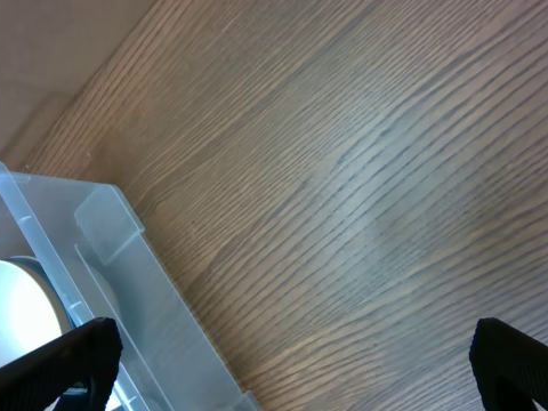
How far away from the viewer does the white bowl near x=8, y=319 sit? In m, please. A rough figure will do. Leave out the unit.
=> 0.39
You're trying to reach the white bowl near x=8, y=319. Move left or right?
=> left
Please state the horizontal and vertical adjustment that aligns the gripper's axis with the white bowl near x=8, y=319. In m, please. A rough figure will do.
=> left by 0.30 and down by 0.20
